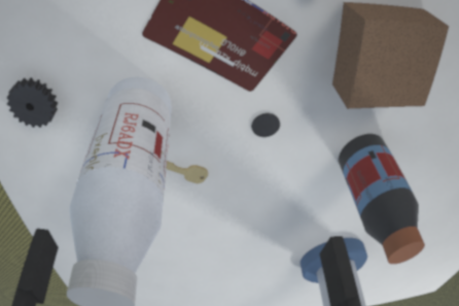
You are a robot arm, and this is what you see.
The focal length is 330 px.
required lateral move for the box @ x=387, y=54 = right
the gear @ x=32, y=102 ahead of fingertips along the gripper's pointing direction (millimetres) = 124
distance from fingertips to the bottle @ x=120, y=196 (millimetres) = 47
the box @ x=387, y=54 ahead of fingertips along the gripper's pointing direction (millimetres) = 104
